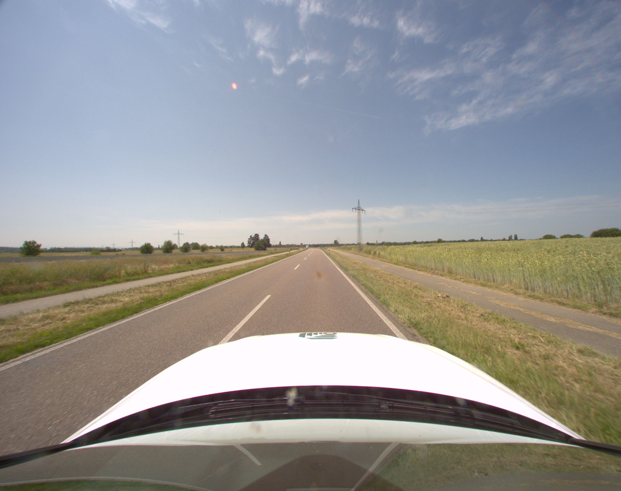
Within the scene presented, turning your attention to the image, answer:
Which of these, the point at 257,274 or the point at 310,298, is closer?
the point at 310,298

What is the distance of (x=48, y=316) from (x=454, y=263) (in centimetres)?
1785

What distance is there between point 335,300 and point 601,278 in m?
8.11

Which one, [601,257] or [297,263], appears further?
[297,263]

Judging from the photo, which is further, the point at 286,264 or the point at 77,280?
the point at 286,264

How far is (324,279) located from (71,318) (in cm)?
818

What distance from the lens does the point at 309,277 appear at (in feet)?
36.9

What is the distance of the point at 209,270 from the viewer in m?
19.3

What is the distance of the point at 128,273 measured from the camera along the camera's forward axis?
15.0 metres

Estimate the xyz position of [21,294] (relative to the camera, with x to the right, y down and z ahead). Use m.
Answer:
(-11.77, 1.99, 9.34)

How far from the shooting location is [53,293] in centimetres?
968

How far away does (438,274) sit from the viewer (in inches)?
537

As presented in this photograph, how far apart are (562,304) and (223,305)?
9.53 metres

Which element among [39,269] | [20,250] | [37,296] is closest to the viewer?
[37,296]

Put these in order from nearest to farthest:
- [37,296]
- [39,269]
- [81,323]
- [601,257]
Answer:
1. [81,323]
2. [601,257]
3. [37,296]
4. [39,269]

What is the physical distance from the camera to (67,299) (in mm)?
8491

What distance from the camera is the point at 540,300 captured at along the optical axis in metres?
7.27

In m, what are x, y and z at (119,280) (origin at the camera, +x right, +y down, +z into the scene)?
(-11.10, 2.01, 13.18)

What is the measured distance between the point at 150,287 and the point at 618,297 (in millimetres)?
16691

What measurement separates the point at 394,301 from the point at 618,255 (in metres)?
7.86

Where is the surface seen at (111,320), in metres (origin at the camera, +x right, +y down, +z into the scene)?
(-4.54, 1.68, 5.18)

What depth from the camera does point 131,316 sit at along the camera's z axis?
5525mm

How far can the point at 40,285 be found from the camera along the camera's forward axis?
402 inches
